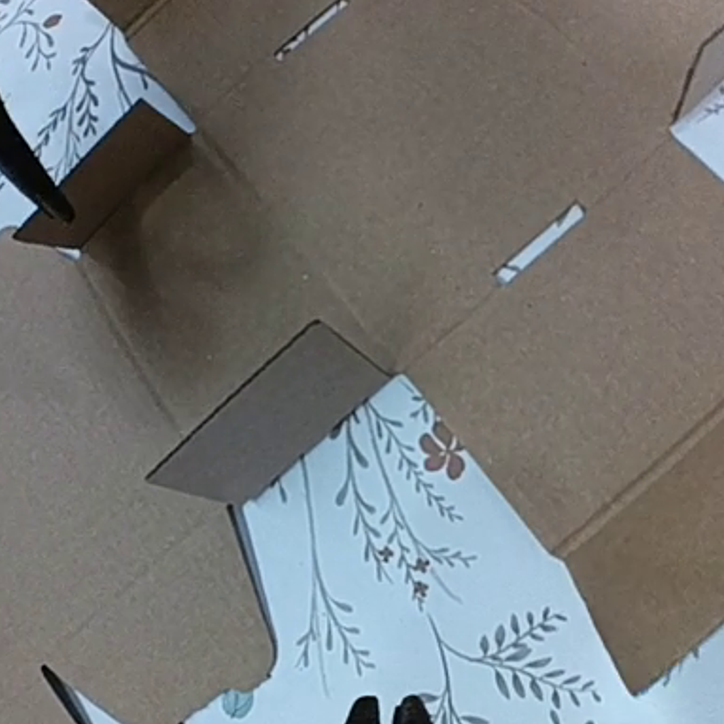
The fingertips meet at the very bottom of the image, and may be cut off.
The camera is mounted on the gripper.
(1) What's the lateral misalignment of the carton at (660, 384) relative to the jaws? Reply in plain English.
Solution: To be in line with the carton at (660, 384), the fingertips should slide 7.0 cm to the right.
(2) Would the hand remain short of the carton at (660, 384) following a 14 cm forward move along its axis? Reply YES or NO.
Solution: NO.
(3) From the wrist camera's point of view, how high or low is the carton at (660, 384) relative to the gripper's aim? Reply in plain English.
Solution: In the wrist camera image, the vertical offset of the carton at (660, 384) from the gripper's pointing line is 2.4 cm up.
